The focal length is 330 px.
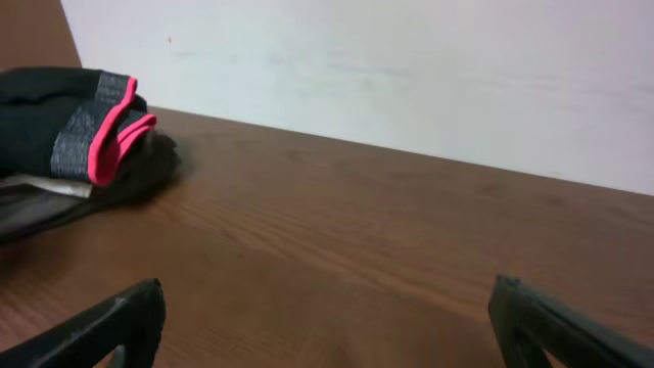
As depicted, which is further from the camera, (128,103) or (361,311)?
(128,103)

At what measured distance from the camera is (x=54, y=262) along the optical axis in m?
0.35

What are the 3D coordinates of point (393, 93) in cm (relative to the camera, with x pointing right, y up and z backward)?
(12.0, 15.3, -56.8)

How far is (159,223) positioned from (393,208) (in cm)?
30.5

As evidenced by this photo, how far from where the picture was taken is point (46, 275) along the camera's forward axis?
33.4 centimetres

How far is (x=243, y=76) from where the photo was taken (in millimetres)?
678

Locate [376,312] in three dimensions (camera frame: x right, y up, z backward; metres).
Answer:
(0.048, -0.119, -0.303)

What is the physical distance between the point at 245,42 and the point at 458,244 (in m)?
0.53

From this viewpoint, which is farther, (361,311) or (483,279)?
(483,279)

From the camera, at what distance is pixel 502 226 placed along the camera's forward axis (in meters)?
0.42

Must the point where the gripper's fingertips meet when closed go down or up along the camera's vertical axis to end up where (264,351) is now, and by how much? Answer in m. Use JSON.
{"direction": "down", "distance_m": 0.102}

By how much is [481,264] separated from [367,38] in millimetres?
387

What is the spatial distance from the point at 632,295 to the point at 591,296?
4.2 centimetres

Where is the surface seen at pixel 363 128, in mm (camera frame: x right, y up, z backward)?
(74, 102, -624)

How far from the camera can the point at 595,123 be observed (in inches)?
18.42

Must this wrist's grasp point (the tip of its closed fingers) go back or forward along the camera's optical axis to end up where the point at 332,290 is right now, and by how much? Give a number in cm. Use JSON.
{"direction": "forward", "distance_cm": 22.9}

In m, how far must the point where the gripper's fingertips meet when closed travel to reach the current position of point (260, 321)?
0.22

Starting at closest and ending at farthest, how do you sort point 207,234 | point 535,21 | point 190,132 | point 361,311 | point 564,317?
point 564,317 < point 361,311 < point 207,234 < point 535,21 < point 190,132

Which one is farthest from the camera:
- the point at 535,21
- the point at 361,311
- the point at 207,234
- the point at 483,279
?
the point at 535,21

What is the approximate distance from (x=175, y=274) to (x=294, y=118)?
1.362 ft

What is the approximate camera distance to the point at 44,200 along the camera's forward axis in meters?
0.39

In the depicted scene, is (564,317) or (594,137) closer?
(564,317)

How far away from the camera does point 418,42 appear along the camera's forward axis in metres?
0.52

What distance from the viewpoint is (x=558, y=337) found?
69 mm

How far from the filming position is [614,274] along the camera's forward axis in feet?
1.15

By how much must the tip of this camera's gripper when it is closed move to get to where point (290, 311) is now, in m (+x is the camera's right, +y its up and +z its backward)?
(-0.030, -0.083, -0.208)

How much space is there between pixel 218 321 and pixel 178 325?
34 mm
